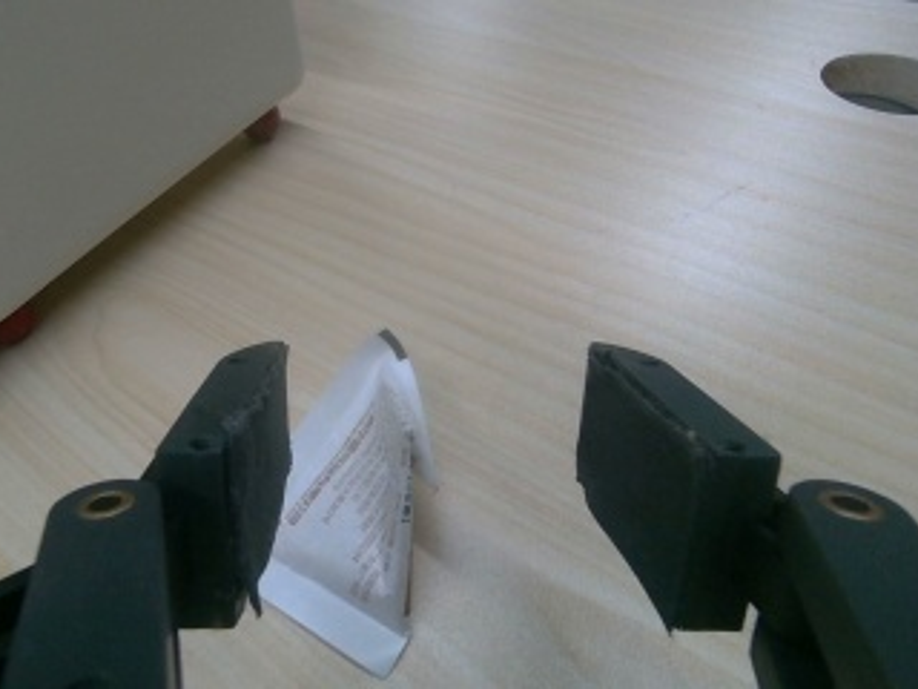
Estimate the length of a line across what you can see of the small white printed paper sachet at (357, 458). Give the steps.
Actual size ≈ 7.4 cm
Opposite edges: (330, 646), (375, 333)
Apparent size = √((375 − 330)² + (646 − 333)²) = 316 px
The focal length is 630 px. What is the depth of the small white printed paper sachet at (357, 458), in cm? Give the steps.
Depth = focal length × actual size ÷ apparent size = 630 × 7.4 ÷ 316 = 14.8 cm
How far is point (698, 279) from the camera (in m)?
0.190
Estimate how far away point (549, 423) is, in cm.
16.2
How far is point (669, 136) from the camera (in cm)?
23.7
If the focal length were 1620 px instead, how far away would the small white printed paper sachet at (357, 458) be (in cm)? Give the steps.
Depth = focal length × actual size ÷ apparent size = 1620 × 7.4 ÷ 316 = 37.9 cm
